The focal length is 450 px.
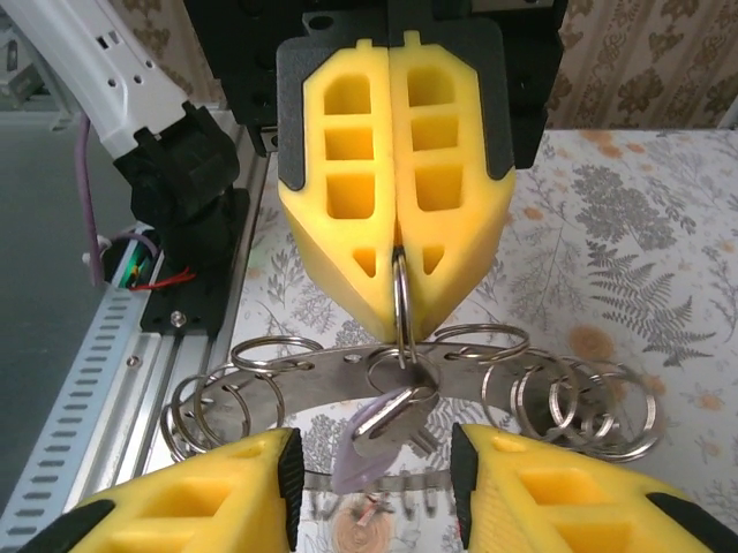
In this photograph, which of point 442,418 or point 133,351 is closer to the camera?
point 442,418

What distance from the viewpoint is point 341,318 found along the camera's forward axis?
0.416 meters

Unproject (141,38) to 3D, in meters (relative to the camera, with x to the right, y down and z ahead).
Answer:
(-0.313, -0.322, 0.602)

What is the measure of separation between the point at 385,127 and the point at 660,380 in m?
0.389

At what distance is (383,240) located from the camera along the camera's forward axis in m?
0.093

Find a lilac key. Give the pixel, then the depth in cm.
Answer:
(381, 421), 10.9 cm

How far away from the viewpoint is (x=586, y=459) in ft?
0.235

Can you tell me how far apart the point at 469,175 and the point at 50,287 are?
47.9 centimetres

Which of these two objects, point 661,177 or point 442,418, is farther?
point 661,177

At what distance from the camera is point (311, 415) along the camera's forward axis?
13.95 inches

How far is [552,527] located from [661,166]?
657 mm

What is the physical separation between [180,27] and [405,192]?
25.40 inches

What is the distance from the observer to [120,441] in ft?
1.110

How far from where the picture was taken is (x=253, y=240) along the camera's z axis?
482 mm

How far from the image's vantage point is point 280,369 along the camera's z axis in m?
0.114

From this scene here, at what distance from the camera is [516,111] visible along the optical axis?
0.144 metres

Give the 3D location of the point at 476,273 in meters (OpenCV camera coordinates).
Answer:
(0.024, -0.001, 0.104)
